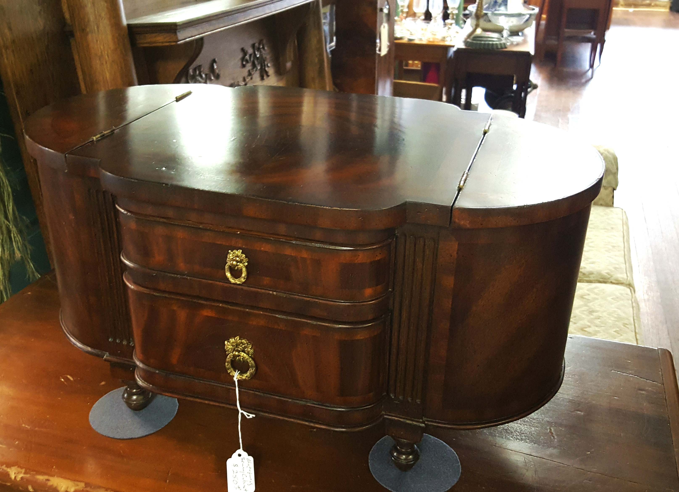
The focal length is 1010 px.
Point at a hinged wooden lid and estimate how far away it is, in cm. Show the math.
Pixel: (320, 158)
Opposite edges: (26, 134), (597, 178)
Apparent size = sqrt((597 - 26)^2 + (178 - 134)^2) = 573 px
Actual size ≈ 52.9 cm
Depth = focal length * actual size / apparent size = 1010 * 52.9 / 573 = 93.2 cm
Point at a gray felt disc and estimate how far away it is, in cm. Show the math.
Pixel: (130, 419)
Opposite edges: (90, 418), (176, 412)
Apparent size = sqrt((176 - 90)^2 + (418 - 412)^2) = 86 px
Actual size ≈ 9.1 cm
Depth = focal length * actual size / apparent size = 1010 * 9.1 / 86 = 106.9 cm
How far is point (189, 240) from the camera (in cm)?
89.2
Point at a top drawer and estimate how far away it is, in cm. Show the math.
Pixel: (261, 259)
Opposite edges: (123, 239), (388, 279)
Apparent size = sqrt((388 - 123)^2 + (279 - 239)^2) = 268 px
Actual size ≈ 23.3 cm
Depth = focal length * actual size / apparent size = 1010 * 23.3 / 268 = 87.8 cm
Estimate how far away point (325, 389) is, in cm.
91.4
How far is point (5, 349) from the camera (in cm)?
116.6
